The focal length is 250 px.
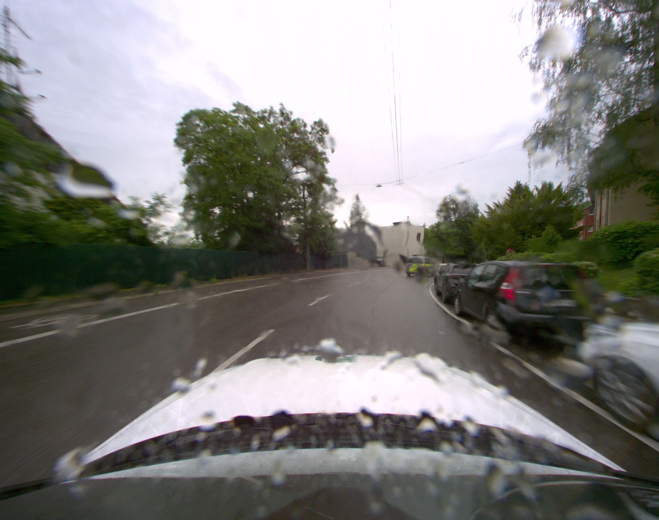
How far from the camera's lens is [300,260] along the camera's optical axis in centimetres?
2471

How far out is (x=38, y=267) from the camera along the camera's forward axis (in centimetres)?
774

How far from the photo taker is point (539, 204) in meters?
20.1

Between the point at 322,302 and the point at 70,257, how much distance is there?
8.55 meters

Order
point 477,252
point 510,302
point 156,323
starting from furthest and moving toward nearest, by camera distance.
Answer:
1. point 477,252
2. point 156,323
3. point 510,302

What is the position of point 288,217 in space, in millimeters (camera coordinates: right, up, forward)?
(-3368, 3532, 21045)

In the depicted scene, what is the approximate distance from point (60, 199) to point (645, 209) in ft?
92.0

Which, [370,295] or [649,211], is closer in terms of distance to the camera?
[370,295]

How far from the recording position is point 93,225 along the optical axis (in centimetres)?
1004

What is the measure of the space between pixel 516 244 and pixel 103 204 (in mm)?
27485

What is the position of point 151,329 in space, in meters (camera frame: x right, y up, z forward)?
(-3.74, -1.45, 5.35)

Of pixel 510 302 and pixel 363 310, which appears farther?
pixel 363 310

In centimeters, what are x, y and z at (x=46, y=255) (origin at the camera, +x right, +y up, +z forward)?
(-877, 13, 793)

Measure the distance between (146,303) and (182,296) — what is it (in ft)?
5.18

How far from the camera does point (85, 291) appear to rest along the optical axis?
8.90m

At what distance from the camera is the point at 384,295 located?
431 inches

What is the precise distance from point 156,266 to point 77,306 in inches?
181

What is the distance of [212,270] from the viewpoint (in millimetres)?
14968

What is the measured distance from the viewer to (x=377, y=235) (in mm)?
50542

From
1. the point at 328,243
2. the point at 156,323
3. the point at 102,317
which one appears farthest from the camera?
the point at 328,243

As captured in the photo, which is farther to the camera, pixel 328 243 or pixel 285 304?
pixel 328 243

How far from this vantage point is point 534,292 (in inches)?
174

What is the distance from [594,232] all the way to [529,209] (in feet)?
51.2
